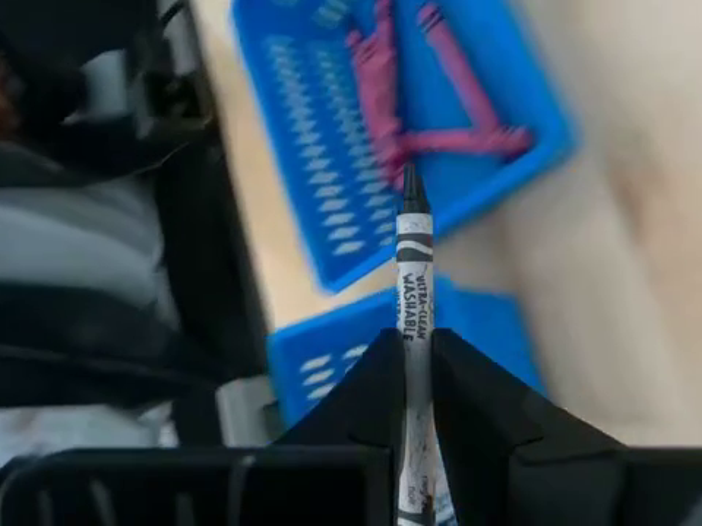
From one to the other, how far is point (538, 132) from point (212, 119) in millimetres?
266

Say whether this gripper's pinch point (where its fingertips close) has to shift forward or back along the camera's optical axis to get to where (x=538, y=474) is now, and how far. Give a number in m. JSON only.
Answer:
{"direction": "back", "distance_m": 0.055}

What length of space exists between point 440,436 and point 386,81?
0.174 m

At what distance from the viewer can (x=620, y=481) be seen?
0.038 m

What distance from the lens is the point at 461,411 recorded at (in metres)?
0.080

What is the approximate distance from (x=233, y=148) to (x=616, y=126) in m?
0.268

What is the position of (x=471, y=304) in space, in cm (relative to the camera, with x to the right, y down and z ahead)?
(4.2, 1.4, 16.1)

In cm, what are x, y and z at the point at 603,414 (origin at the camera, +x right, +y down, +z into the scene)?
(9.3, 5.6, 16.9)

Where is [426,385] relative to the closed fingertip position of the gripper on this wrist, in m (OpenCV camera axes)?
(-0.001, 0.006, -0.011)

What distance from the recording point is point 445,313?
152 millimetres

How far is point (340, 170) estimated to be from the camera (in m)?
0.225

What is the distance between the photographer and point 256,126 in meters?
0.331

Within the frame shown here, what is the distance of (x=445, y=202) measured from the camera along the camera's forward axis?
21.3 cm

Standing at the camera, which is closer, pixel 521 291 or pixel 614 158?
pixel 614 158

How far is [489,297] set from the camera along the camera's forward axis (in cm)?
17.6

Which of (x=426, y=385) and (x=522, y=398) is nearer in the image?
(x=522, y=398)

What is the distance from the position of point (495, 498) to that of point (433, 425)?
30mm

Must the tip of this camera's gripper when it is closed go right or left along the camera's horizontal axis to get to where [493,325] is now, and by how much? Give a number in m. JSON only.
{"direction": "right", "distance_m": 0.035}

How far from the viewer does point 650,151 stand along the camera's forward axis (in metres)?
0.151

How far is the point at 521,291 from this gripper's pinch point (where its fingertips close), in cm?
9.8

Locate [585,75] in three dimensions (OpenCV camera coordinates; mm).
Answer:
(84, -67, 165)

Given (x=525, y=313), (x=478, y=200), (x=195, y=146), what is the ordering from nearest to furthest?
(x=478, y=200)
(x=525, y=313)
(x=195, y=146)

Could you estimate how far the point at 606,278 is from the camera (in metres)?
0.165

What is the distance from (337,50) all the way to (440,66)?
0.219 feet

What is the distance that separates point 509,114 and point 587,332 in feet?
0.292

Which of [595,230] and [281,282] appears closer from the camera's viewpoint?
[595,230]

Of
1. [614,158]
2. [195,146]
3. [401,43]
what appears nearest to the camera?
[614,158]
